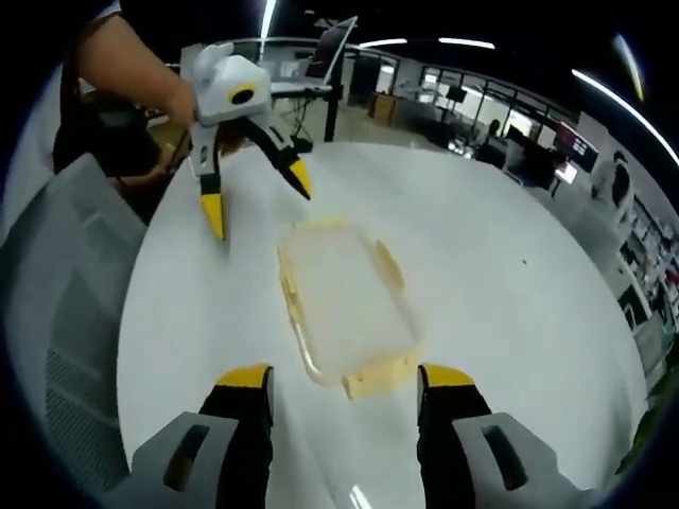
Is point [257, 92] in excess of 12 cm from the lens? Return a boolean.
True

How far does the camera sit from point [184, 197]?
29.9 cm

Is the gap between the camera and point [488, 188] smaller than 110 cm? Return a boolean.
True

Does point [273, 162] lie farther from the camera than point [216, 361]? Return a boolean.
True

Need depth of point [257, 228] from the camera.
26.9 cm

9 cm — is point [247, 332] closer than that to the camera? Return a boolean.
False

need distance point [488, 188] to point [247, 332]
69.3 cm

